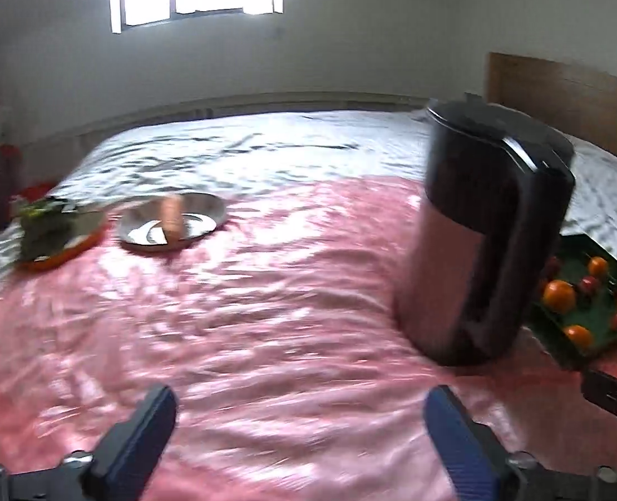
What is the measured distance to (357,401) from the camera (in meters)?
0.249

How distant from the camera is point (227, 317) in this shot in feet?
1.108

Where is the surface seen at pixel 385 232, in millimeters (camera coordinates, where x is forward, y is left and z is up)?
(494, -113, 27)

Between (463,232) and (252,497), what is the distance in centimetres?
24.6

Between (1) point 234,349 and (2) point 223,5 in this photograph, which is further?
(2) point 223,5

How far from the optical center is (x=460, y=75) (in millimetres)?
1939

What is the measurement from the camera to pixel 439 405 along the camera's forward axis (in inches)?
3.59

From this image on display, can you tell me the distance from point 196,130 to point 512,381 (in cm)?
126.4

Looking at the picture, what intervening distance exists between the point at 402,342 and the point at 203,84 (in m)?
1.928

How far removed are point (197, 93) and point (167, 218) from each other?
64.86 inches

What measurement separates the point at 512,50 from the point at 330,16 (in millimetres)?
1053

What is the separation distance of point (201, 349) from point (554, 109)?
174.4 cm

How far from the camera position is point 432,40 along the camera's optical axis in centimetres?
187.4

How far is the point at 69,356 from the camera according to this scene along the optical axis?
27.8cm

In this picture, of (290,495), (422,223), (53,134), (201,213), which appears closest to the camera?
(290,495)

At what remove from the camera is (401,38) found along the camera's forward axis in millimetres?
1843

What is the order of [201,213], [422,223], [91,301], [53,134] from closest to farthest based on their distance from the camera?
[422,223]
[91,301]
[201,213]
[53,134]

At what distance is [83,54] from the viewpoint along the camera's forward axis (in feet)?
4.771

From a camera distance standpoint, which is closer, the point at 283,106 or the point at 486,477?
the point at 486,477

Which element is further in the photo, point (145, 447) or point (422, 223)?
point (422, 223)

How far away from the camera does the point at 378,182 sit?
2.170 ft

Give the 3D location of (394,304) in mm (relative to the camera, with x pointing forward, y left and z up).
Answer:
(387, -101, -62)

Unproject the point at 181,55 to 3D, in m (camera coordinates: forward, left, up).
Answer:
(1.655, 0.709, 1.154)
